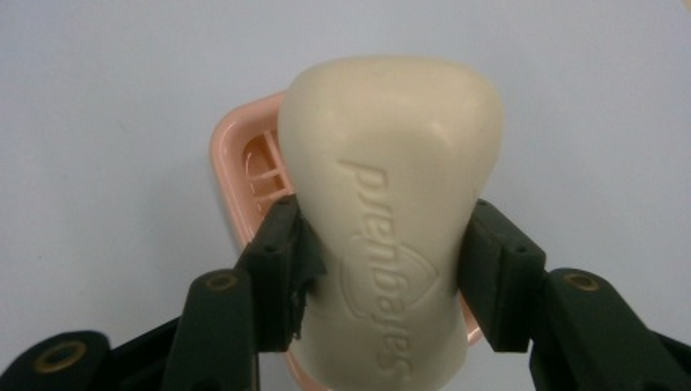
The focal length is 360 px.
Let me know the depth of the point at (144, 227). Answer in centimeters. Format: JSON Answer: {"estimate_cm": 16.3}
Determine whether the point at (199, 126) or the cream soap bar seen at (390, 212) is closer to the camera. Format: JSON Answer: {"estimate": "cream soap bar seen at (390, 212)"}
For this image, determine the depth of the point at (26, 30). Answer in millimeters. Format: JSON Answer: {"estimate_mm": 174}
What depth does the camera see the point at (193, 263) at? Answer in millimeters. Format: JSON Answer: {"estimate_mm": 162}
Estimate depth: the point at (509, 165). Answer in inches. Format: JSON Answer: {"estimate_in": 7.3}
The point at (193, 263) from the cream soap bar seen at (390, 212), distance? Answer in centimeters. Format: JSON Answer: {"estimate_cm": 11.9}
